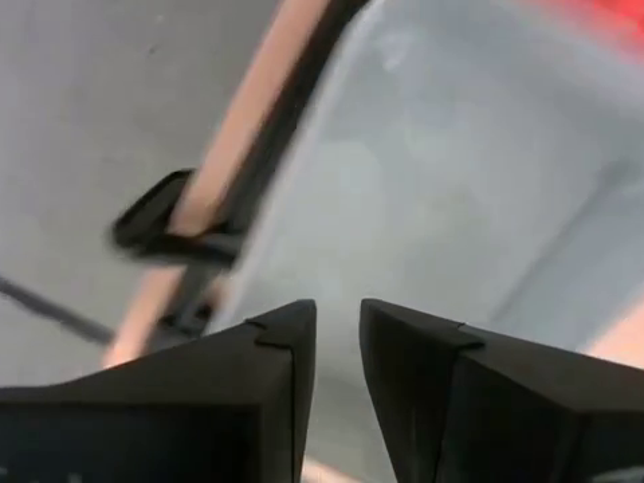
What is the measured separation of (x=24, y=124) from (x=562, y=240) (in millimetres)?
1119

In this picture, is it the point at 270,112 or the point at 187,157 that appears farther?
the point at 187,157

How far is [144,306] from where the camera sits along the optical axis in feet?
0.81

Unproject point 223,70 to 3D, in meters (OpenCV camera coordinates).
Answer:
(-0.205, -0.353, 0.887)

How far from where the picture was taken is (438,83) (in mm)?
227

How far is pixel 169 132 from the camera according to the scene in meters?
0.94

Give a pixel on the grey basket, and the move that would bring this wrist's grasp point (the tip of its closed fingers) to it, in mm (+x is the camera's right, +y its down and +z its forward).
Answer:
(456, 175), offset (69, -56, 133)

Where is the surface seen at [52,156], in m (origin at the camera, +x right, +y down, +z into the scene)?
(-0.633, -0.201, 0.984)

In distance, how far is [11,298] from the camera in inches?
44.69

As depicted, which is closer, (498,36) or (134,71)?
(498,36)

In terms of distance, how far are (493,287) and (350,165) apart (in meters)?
0.11

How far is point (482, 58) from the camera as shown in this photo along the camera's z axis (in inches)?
8.69

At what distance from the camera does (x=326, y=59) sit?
22.2cm

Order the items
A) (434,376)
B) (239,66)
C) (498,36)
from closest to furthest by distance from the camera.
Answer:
1. (434,376)
2. (498,36)
3. (239,66)

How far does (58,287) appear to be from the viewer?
1116 millimetres

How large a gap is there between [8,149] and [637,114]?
1.19 meters

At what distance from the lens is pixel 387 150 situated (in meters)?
0.24

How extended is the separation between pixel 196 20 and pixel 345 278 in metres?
0.80
